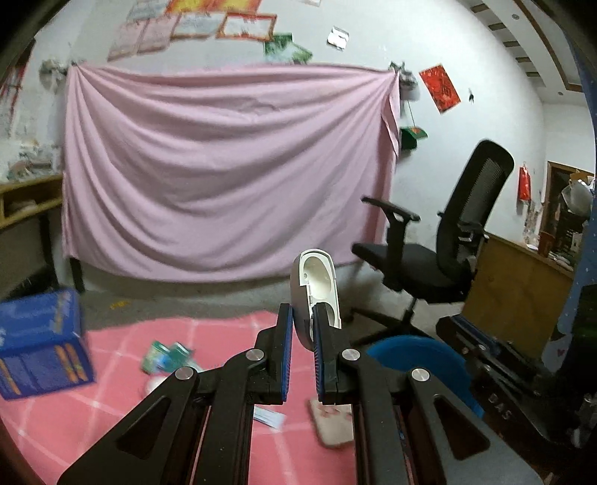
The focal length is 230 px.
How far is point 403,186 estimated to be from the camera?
1.19 meters

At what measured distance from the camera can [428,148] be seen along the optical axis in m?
1.14

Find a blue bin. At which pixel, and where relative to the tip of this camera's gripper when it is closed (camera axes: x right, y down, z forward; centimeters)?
(424, 357), offset (27.1, 19.5, 27.5)

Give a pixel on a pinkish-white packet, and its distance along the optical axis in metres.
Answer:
(332,421), 0.199 metres

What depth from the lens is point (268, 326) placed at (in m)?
0.36

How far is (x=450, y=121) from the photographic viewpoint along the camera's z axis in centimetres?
111.7

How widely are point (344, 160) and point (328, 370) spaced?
1.11 m

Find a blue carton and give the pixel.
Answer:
(41, 339)

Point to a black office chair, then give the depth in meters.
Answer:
[440,238], 0.578 meters

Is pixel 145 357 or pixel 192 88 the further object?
pixel 192 88

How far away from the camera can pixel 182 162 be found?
0.83 m

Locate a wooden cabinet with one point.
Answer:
[519,294]

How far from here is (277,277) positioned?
120.1cm

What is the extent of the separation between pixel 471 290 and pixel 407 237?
0.76 meters

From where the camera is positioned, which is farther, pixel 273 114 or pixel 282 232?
pixel 282 232

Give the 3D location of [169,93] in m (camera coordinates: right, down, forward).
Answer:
(-0.571, -0.695, 0.700)

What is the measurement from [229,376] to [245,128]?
1.00 metres

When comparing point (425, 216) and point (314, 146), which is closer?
point (314, 146)

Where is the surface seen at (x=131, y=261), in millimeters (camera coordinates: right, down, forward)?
(-802, 44, 876)

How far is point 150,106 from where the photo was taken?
690mm

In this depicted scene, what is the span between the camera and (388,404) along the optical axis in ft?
0.16

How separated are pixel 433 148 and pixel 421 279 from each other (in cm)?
99.0

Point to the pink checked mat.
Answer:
[111,391]
